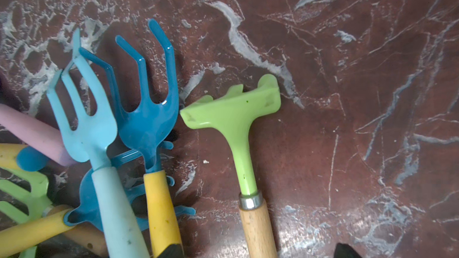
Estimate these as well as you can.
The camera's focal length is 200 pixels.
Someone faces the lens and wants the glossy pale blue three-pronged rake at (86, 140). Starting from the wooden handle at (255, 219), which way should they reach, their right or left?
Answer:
right
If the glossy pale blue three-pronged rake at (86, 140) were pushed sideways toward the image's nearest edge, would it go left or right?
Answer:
left
